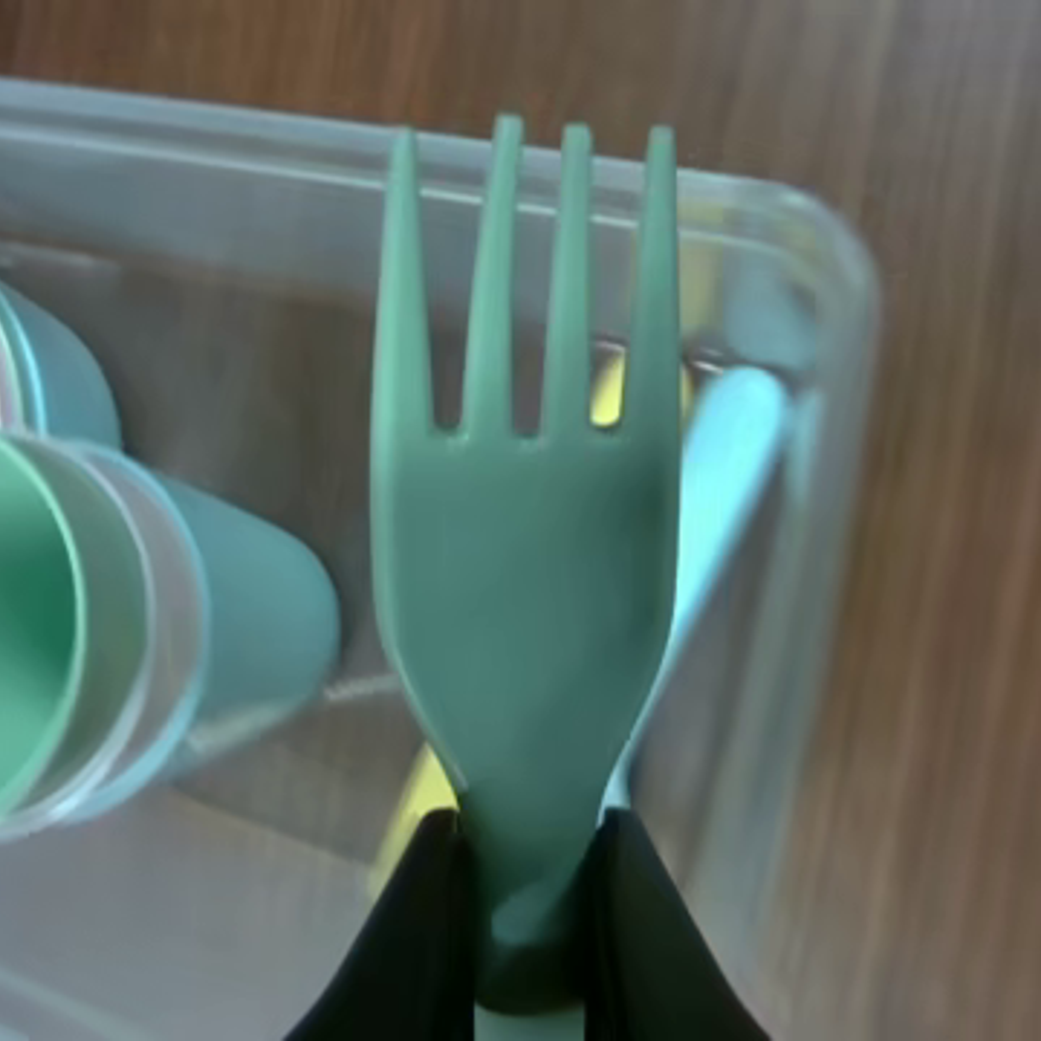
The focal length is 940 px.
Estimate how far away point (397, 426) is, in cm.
8.1
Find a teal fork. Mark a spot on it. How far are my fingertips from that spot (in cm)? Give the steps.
Where the fingertips would meet: pixel (530, 855), depth: about 9.5 cm
Teal fork: pixel (521, 521), depth: about 8.2 cm
Ahead = object depth - fingertip depth = 8.2 - 9.5 = -1.3 cm
Right of the fingertips: about -0.1 cm
Down from the fingertips: about -3.4 cm
Distance = sqrt(ahead^2 + right^2 + down^2) = sqrt((-1.3)^2 + (-0.1)^2 + (-3.4)^2) = 3.6 cm
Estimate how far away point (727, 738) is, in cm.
23.8
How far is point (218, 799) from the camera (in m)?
0.276
